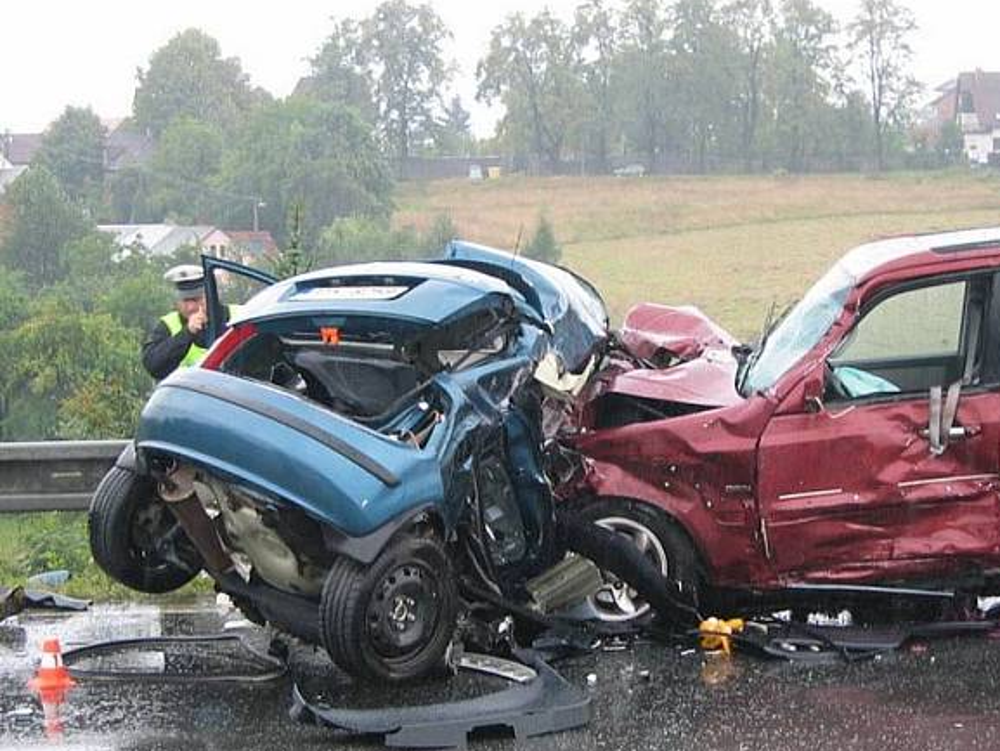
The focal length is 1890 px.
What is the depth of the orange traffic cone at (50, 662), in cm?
872.7
